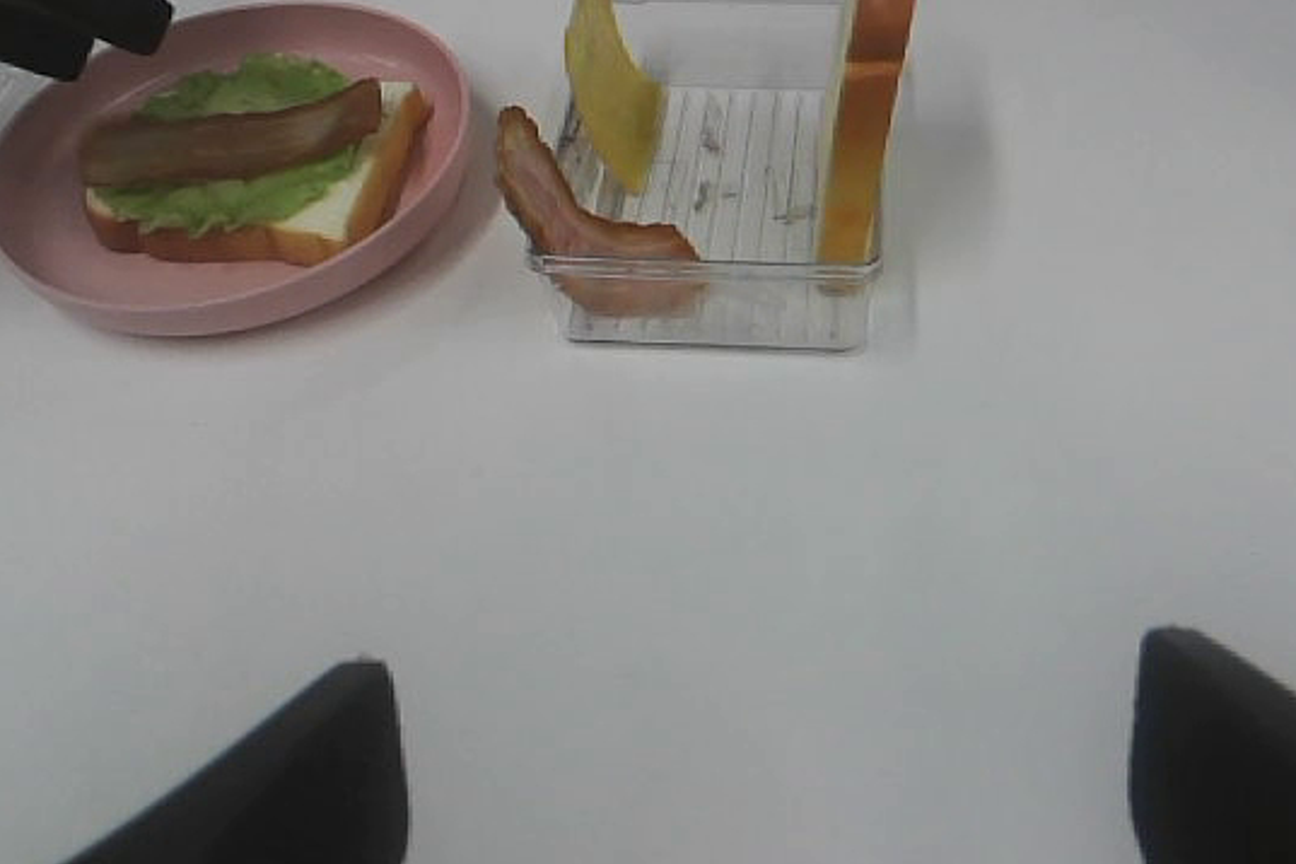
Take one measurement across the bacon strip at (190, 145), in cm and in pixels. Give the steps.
True size ~ 12.4 cm
Edge pixels: (81, 163), (379, 116)
Size in pixels = sqrt((379 - 81)**2 + (163 - 116)**2) = 302 px
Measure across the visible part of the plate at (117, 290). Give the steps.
True size ~ 20.1 cm
Edge pixels: (9, 259), (464, 77)
Size in pixels = sqrt((464 - 9)**2 + (259 - 77)**2) = 490 px
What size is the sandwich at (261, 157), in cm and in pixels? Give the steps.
True size ~ 13.5 cm
Edge pixels: (80, 151), (408, 163)
Size in pixels = sqrt((408 - 80)**2 + (163 - 151)**2) = 328 px
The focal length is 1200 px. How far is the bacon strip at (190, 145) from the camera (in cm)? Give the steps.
Depth = focal length * true size / size in pixels = 1200 * 12.4 / 302 = 49.3 cm
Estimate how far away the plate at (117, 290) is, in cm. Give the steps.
Depth = focal length * true size / size in pixels = 1200 * 20.1 / 490 = 49.2 cm
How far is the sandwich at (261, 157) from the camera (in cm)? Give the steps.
Depth = focal length * true size / size in pixels = 1200 * 13.5 / 328 = 49.4 cm
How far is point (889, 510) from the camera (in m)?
0.425
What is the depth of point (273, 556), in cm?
42.2
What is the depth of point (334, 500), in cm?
43.6
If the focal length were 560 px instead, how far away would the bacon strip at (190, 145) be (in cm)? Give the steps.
Depth = focal length * true size / size in pixels = 560 * 12.4 / 302 = 23.0 cm
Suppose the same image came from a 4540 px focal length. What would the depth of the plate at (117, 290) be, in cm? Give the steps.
Depth = focal length * true size / size in pixels = 4540 * 20.1 / 490 = 186.2 cm
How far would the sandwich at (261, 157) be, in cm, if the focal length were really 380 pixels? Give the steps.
Depth = focal length * true size / size in pixels = 380 * 13.5 / 328 = 15.6 cm
